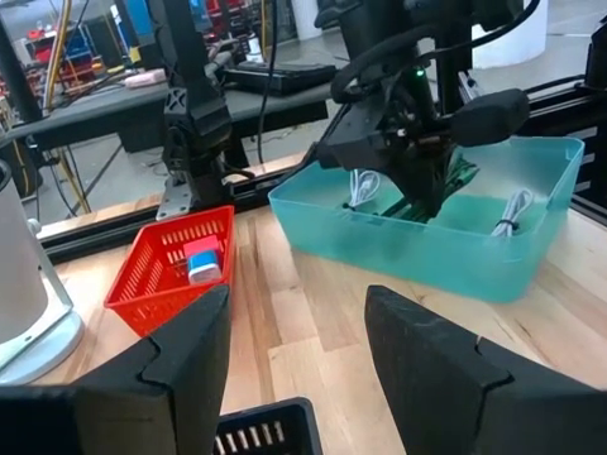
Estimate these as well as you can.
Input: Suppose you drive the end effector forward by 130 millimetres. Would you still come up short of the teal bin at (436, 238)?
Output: yes
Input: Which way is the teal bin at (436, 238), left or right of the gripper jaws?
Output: Right, that's it.
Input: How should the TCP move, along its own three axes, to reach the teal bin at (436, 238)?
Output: Move the gripper 123 millimetres right, 57 millimetres down and 197 millimetres forward.
